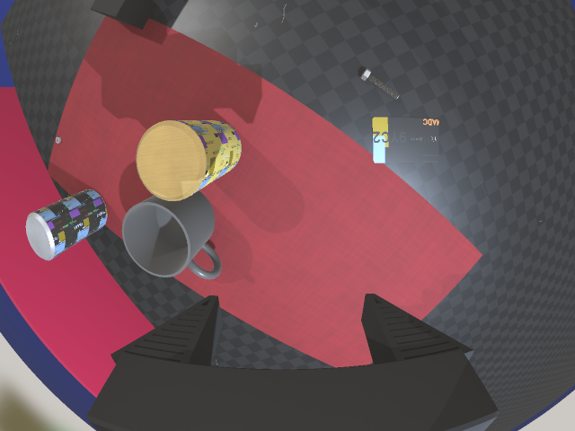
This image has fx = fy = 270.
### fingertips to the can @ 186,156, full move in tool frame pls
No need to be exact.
left by 8 cm, up by 7 cm, forward by 9 cm

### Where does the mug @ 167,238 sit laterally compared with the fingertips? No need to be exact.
left by 17 cm

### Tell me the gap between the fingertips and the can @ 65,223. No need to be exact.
about 31 cm

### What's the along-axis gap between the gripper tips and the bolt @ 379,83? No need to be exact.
about 19 cm

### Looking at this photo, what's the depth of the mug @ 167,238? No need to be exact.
about 35 cm

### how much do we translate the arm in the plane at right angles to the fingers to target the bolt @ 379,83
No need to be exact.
right by 10 cm, up by 14 cm

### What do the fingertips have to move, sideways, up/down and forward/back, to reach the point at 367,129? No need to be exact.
right by 9 cm, up by 9 cm, forward by 20 cm

